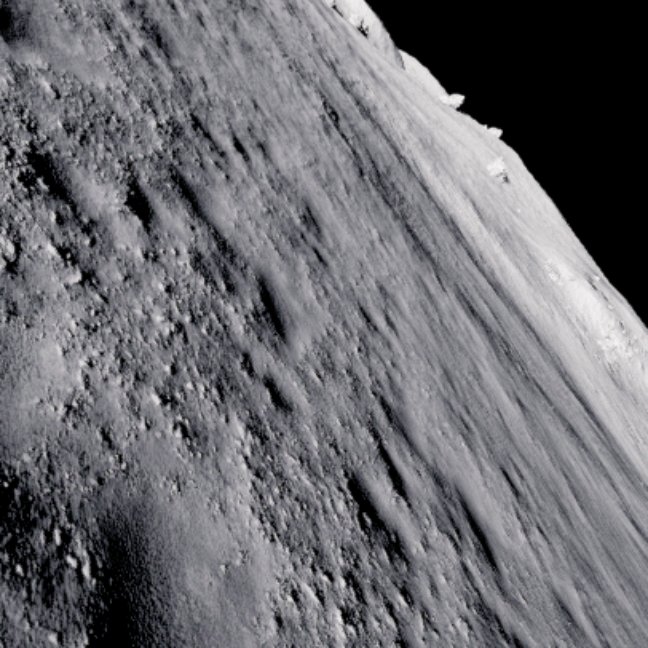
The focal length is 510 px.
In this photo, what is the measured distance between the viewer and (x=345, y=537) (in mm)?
4483

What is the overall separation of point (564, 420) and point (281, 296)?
59.3ft

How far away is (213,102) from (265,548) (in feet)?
25.3

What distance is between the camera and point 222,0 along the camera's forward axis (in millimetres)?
15638

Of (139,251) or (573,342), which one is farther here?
(573,342)

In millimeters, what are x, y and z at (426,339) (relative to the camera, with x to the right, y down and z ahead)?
(2096, 304, 11240)

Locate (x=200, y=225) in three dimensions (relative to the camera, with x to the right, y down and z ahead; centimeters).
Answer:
(-144, -113, 569)

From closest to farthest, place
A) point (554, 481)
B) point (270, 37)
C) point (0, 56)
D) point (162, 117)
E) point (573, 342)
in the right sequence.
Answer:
point (0, 56), point (162, 117), point (554, 481), point (270, 37), point (573, 342)

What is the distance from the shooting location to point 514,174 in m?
81.2

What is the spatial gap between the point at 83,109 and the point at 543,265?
58.2m

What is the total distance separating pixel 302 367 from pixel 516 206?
7052 cm

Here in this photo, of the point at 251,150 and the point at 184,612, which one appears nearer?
the point at 184,612

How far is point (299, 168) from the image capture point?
11002 millimetres

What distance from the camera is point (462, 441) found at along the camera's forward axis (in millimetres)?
9028

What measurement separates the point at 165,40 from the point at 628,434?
43.2 m

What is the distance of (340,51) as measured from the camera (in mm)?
46419

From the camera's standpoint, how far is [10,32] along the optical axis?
185 inches

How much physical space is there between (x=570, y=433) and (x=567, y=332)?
29721 mm

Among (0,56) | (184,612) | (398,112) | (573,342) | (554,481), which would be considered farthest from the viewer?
(398,112)

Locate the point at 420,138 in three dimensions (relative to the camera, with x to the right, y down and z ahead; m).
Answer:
(9.27, -18.63, 52.46)

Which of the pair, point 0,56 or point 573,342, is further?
point 573,342

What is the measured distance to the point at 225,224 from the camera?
6302mm

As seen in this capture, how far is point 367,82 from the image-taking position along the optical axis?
158 ft
